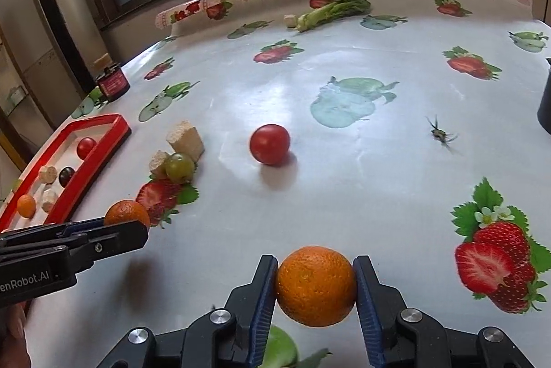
<question>Is the claim 'the red tomato at (269, 141) is nearer the camera than the orange at (314, 281)' true?</question>
<answer>no</answer>
<question>Suppose the picture is drawn on a screen starting at its bottom row. Which shows up first, the orange at (314, 281) or the red tomato at (269, 141)?</question>
<answer>the orange</answer>
